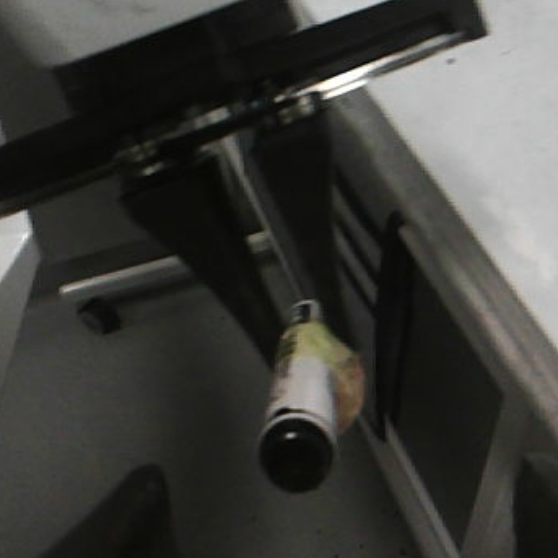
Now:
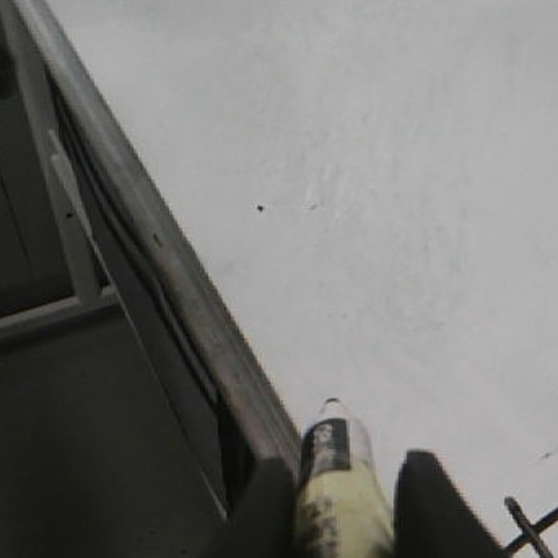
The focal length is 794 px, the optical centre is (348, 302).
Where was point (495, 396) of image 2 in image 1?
out of view
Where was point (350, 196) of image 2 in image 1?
[547, 36]
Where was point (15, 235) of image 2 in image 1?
hidden
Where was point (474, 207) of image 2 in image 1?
out of view
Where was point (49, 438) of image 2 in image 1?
[194, 372]
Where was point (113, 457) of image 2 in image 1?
[252, 392]
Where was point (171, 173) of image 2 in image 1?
hidden
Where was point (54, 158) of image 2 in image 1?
hidden
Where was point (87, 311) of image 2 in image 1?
hidden
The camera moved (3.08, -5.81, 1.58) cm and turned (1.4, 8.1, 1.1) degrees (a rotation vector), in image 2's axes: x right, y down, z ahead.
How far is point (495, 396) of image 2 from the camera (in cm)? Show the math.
Match in image 1: out of view, so can't triangulate
Depth ≈ 26.5 cm
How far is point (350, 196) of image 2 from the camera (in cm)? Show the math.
Match in image 1: (547, 36)
Lens distortion: small
With the camera's turn undone = (547, 36) rotated by (-1.4, -8.1, -1.1) degrees = (425, 61)
Shift in y = 61 - 196 = -135 px
Pixels from centre = 61 - 302 = -241 px
Depth = (focal length · move down - pixels from centre · move ahead) / shift = (794 · (-5.81) - (-241) · 1.58) / (-135) = (-4613.14 - (-380.78)) / (-135) = -4232.36 / (-135) = 31.4 cm
